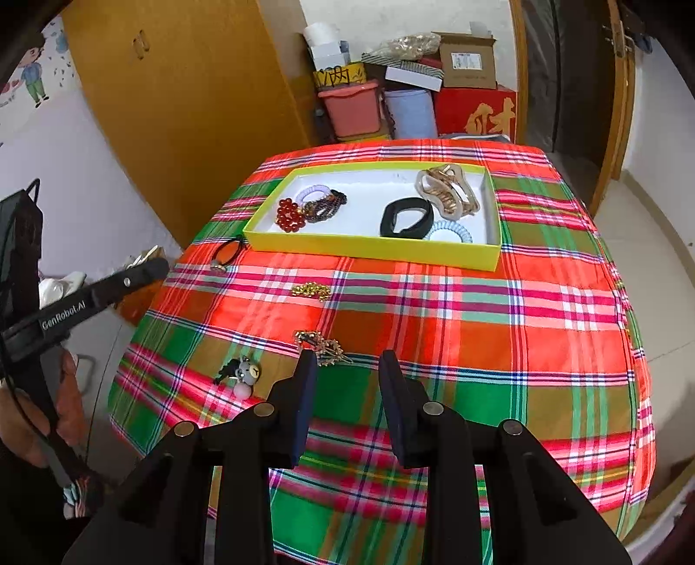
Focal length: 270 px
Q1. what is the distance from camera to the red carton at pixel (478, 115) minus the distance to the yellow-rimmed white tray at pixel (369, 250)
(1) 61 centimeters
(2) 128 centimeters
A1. (1) 61 centimeters

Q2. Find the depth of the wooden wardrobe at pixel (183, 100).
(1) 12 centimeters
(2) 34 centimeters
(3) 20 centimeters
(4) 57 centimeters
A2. (4) 57 centimeters

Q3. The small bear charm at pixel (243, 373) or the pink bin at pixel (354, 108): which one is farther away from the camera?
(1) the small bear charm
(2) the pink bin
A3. (2) the pink bin

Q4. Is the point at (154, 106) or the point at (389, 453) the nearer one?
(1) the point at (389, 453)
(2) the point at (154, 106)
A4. (1) the point at (389, 453)

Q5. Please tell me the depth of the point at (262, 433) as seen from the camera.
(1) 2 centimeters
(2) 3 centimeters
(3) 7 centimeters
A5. (3) 7 centimeters

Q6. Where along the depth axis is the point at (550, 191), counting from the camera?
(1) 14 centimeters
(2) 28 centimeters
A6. (2) 28 centimeters

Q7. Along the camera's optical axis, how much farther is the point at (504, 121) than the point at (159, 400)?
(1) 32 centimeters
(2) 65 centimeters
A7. (2) 65 centimeters

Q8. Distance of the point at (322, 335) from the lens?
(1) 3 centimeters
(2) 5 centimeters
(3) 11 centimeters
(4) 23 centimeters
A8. (4) 23 centimeters

